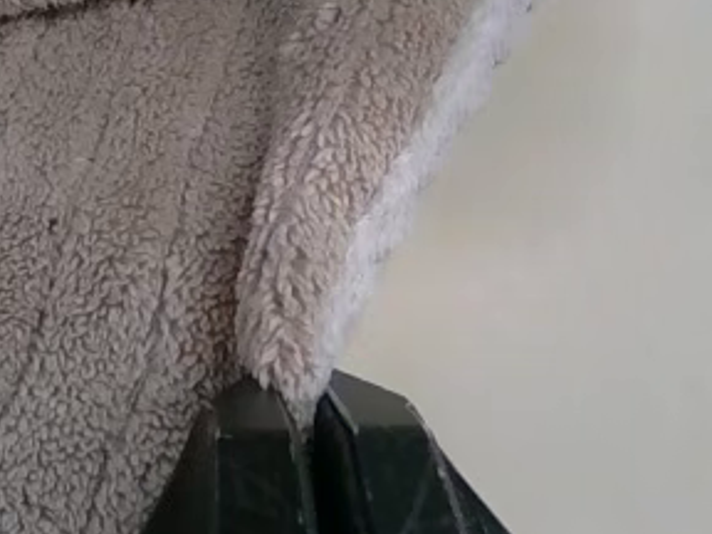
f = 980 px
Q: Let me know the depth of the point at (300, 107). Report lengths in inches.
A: 3.9
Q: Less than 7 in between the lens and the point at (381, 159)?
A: yes
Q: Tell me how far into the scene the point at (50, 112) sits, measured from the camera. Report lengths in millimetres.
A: 109
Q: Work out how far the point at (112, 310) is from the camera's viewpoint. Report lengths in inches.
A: 3.8
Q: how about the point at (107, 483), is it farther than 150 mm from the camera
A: no
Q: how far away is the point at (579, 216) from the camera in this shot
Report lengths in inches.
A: 4.8
